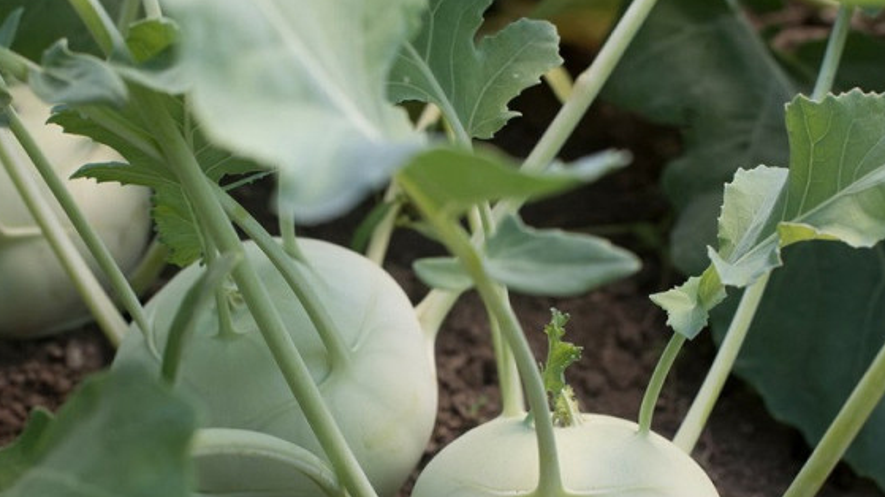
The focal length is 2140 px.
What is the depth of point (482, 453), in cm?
62.0
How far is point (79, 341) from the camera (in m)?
0.798
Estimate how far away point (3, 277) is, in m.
0.764
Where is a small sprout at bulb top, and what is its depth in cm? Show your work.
Location: (559, 371)
Endpoints: (554, 309), (564, 424)
Size in the image = sqrt((564 - 554)**2 + (424 - 309)**2) = 115 px
Actual size ~ 3.3 cm
Depth = focal length * actual size / size in the image = 2140 * 3.3 / 115 = 61.4 cm
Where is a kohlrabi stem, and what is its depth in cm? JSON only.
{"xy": [276, 330], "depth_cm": 58.4}
